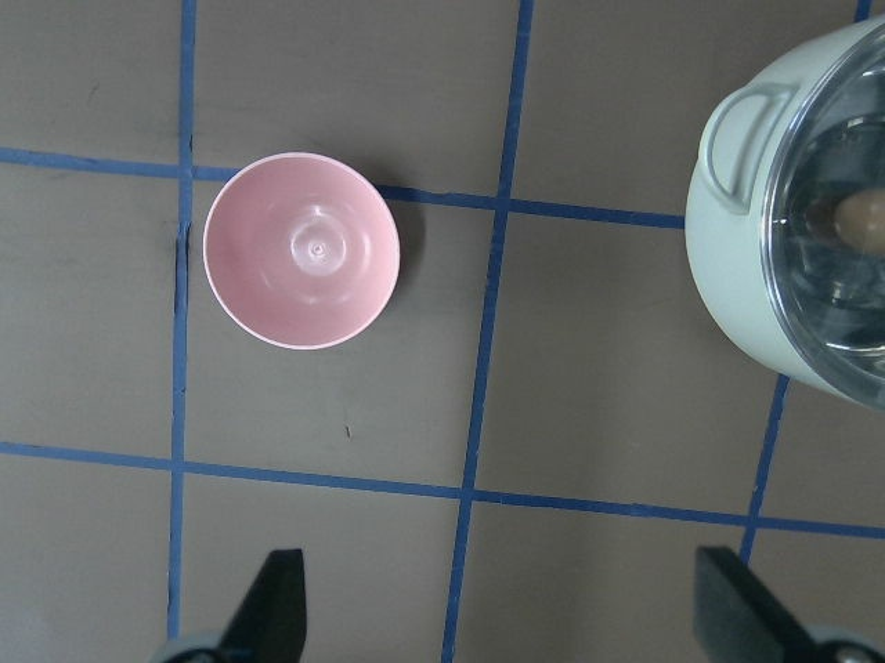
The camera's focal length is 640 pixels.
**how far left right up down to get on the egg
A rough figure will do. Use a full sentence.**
The gripper is lined up with the egg once it moves 266 millimetres right and 105 millimetres up.

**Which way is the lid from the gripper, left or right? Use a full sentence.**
To center on the lid, the arm must translate right.

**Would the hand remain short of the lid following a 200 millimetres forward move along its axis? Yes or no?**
yes

